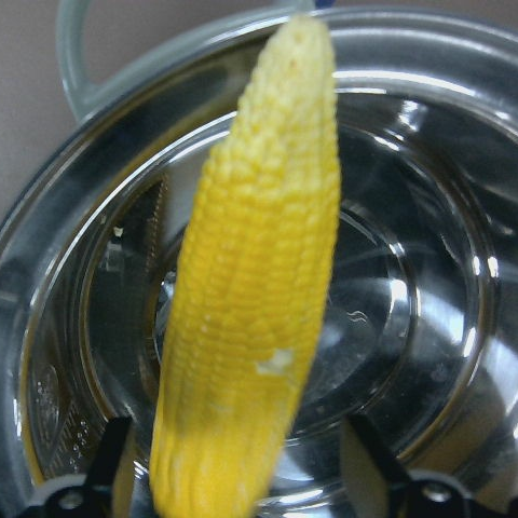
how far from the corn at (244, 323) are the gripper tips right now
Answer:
The gap is 4.3 cm.
